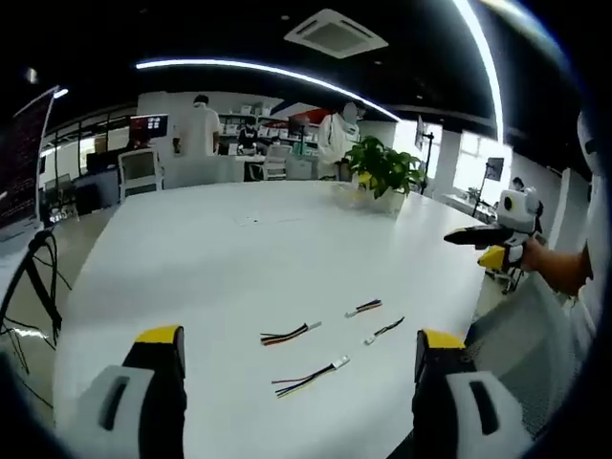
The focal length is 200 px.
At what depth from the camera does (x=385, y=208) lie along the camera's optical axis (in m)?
0.824

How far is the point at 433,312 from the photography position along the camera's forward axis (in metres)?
0.294

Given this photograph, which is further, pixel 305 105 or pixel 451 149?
pixel 305 105

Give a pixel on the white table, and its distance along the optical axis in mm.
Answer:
[239, 249], 431 mm

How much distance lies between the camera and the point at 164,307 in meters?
0.239

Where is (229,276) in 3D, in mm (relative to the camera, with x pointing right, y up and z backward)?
(-131, -70, -337)

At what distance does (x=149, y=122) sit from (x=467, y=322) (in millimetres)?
3946

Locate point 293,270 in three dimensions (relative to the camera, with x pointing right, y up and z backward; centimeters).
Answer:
(-2.1, -6.3, -38.4)

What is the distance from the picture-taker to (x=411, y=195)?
1494 mm

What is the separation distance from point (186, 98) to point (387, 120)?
562.2 centimetres

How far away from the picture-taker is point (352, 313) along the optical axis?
0.292 metres

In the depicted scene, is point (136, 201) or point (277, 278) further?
point (136, 201)

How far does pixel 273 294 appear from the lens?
315 mm

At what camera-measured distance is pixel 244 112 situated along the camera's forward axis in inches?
184.83

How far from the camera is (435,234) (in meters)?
0.683

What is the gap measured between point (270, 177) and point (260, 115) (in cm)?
313.2

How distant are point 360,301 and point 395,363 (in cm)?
12.8

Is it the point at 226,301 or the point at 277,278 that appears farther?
the point at 277,278
